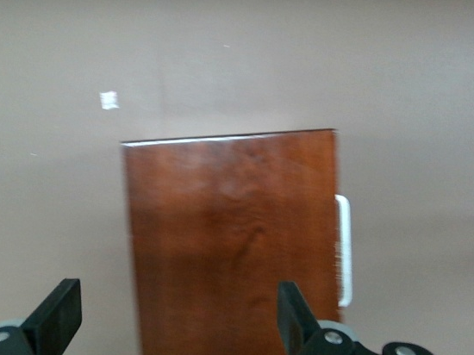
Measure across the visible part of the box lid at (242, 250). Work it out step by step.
Actual span ≈ 25.0 cm
Opposite edges: (133, 258), (338, 244)
Span in pixels = √((338 - 133)² + (258 - 244)²) = 205 px
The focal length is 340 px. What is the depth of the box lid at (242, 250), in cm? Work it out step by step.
Distance from the camera = focal length · actual span / span in pixels = 340 · 25.0 / 205 = 41.5 cm
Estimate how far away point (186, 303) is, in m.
0.406
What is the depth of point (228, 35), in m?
0.591
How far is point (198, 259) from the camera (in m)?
0.402
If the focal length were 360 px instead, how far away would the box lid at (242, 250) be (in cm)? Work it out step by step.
Distance from the camera = focal length · actual span / span in pixels = 360 · 25.0 / 205 = 43.9 cm
